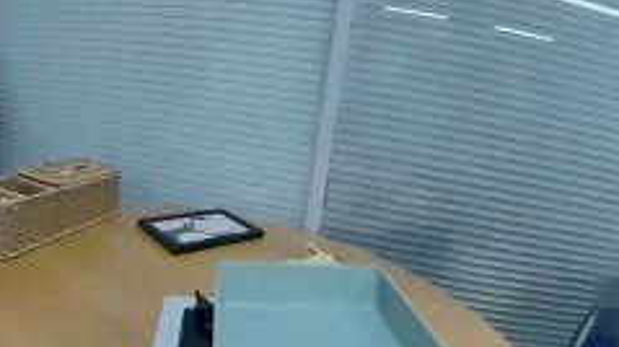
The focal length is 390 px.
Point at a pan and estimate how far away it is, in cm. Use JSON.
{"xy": [304, 317], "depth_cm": 33.7}
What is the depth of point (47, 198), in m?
0.552
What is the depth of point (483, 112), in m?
0.774
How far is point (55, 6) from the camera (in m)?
0.834
